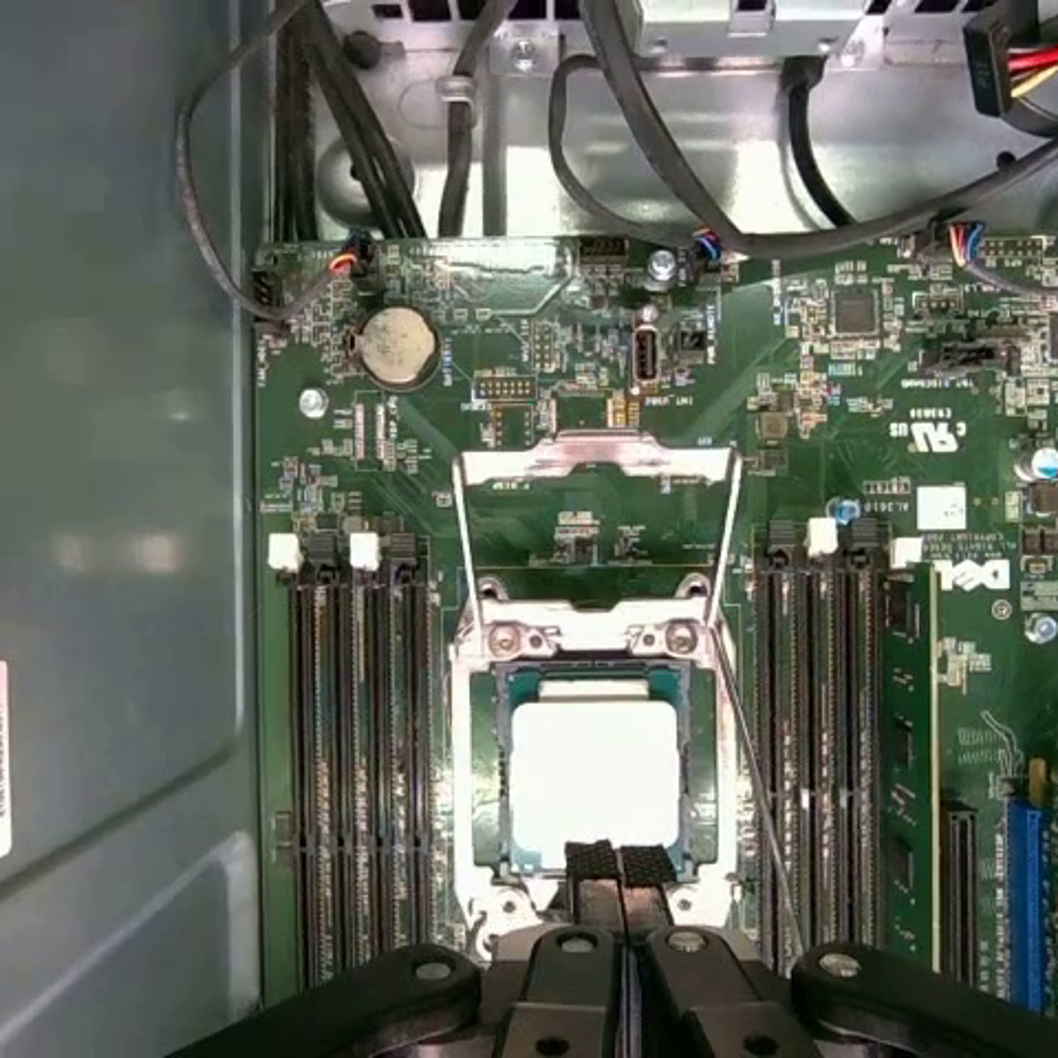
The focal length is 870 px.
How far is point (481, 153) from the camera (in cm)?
25.0
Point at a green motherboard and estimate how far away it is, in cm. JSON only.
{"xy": [774, 490], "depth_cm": 23.4}
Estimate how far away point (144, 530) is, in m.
0.18
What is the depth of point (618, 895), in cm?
13.4
